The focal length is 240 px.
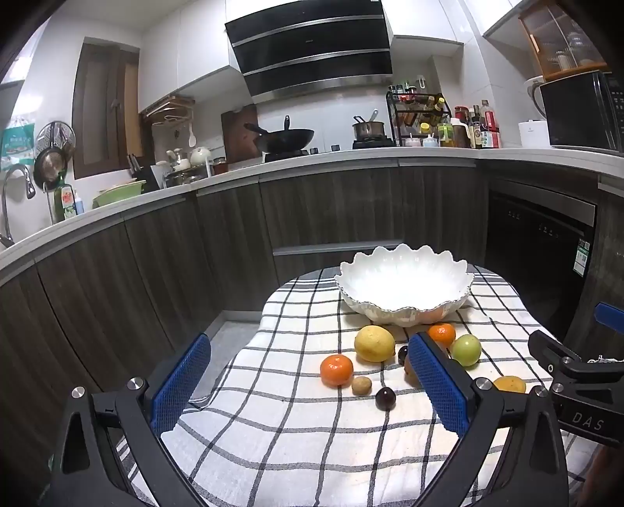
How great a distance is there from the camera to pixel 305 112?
1370 mm

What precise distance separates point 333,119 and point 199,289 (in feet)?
4.293

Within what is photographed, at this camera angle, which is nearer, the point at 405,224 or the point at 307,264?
the point at 405,224

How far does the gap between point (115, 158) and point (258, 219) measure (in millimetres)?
1169

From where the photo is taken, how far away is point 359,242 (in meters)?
1.036

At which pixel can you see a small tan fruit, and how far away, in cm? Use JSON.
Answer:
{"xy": [362, 385], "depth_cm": 27.7}

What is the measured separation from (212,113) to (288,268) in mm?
1335

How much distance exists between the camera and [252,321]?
132.7 centimetres

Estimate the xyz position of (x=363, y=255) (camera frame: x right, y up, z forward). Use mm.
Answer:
(134, 19, 574)

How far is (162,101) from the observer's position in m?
1.164

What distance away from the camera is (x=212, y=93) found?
1.305 meters

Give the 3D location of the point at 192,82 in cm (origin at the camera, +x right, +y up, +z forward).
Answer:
(-74.6, 116.6, 108.8)

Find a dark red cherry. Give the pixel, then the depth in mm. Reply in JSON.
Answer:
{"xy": [385, 399], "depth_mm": 248}

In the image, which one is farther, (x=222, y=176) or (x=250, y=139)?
(x=250, y=139)

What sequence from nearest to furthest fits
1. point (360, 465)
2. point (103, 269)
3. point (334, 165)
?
1. point (360, 465)
2. point (103, 269)
3. point (334, 165)

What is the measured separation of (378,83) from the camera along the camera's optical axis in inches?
46.45

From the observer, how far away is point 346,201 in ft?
3.213

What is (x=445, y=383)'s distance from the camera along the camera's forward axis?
0.224 feet

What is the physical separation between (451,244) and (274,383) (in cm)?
97.3
